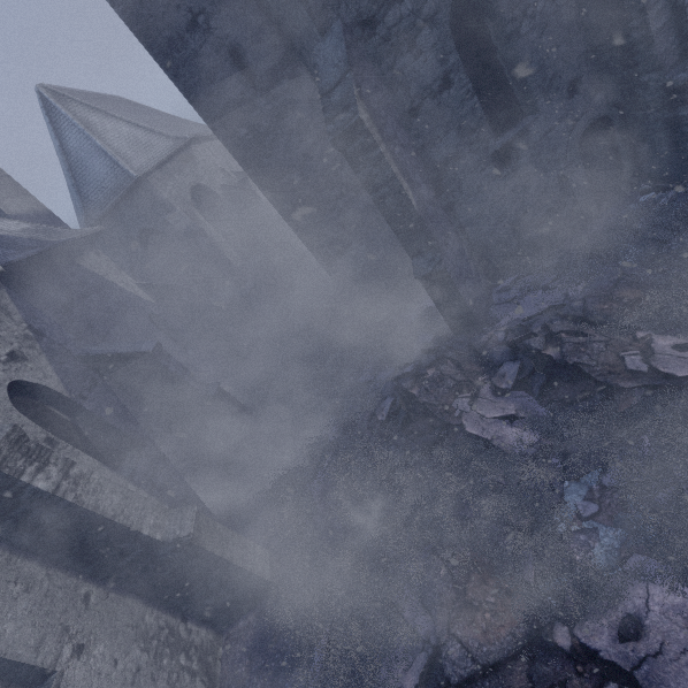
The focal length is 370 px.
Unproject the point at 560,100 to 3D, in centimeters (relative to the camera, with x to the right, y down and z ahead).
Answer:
(432, -484, 723)

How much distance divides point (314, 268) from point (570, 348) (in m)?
12.8

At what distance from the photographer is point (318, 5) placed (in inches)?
230

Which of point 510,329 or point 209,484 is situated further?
point 209,484

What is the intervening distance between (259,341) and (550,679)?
1492cm

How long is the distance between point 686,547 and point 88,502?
7.15 m

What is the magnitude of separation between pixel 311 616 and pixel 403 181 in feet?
23.5

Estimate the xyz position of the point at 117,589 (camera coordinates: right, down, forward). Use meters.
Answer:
(-3.56, 3.87, 5.87)

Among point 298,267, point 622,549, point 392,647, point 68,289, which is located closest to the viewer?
point 622,549

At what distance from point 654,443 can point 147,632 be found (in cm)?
768

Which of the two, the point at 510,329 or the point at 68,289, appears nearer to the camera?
the point at 510,329

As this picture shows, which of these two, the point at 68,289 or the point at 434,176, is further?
the point at 68,289

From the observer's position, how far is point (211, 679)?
242 inches

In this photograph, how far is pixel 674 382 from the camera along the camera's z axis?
4647 mm

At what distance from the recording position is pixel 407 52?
6358 mm

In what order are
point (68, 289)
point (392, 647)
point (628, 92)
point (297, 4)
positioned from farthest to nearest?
1. point (68, 289)
2. point (628, 92)
3. point (297, 4)
4. point (392, 647)

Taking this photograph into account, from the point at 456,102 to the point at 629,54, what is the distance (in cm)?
305

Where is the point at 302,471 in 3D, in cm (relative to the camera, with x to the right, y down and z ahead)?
(-92, 280, 815)

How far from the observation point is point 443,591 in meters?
4.65

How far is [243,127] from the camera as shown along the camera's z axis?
27.3 ft

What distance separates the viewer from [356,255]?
10045mm

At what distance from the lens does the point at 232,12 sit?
24.6ft

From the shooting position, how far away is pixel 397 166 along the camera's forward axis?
627cm
